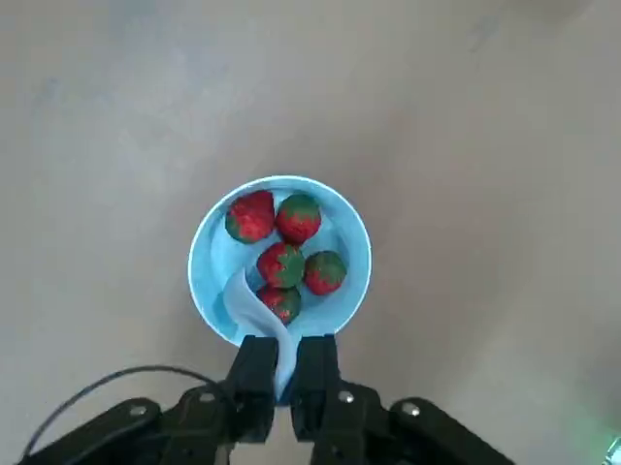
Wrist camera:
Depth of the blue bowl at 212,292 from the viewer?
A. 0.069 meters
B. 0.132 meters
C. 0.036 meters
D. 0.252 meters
D
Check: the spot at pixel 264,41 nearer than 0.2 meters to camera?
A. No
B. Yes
A
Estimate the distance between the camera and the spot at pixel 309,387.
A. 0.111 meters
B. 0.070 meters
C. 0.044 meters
A
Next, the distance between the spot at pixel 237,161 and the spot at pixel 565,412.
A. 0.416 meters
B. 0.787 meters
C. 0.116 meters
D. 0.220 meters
A
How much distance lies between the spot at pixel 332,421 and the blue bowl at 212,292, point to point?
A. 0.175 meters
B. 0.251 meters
A
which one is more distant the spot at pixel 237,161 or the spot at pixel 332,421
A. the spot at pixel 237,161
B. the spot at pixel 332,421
A
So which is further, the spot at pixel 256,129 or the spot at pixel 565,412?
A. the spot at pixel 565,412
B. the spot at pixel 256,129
A
